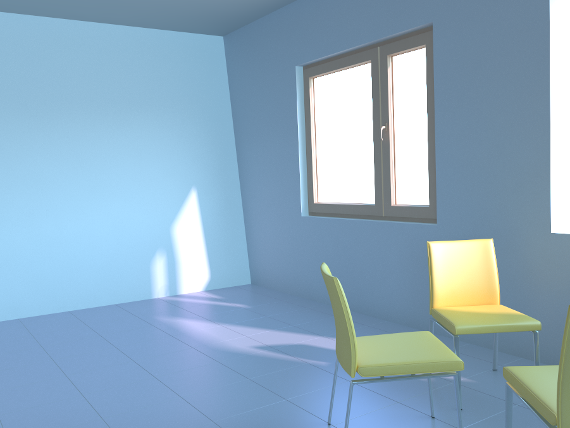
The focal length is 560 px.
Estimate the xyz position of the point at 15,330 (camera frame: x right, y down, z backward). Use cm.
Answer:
(-201, 87, -415)

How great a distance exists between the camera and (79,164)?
4.80 meters

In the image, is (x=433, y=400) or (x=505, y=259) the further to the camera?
(x=505, y=259)

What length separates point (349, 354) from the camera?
2045 millimetres

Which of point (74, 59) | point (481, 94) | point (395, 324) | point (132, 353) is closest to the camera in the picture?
point (481, 94)

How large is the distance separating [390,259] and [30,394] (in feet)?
7.87

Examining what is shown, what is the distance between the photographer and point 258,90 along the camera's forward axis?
5.23 metres

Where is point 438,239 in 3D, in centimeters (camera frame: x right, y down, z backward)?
(98, 16, -358)

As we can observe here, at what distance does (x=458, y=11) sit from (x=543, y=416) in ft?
8.07

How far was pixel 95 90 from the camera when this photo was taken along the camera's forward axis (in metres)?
4.94

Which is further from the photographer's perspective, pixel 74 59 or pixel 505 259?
pixel 74 59

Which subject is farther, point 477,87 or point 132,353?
point 132,353

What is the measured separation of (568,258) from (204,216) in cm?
336

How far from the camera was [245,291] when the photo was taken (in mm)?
5242

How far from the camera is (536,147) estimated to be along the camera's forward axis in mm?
2987

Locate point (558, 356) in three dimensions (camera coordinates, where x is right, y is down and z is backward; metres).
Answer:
(1.44, 0.75, -2.97)

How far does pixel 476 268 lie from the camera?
2.88 m

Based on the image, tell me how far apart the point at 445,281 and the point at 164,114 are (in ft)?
11.0

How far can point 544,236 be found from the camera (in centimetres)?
298

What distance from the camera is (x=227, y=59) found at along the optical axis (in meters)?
5.67

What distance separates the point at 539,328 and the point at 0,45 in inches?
174

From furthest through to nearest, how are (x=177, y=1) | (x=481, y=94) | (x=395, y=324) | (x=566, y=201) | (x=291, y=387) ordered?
1. (x=177, y=1)
2. (x=395, y=324)
3. (x=481, y=94)
4. (x=566, y=201)
5. (x=291, y=387)

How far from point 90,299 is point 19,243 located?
751 mm
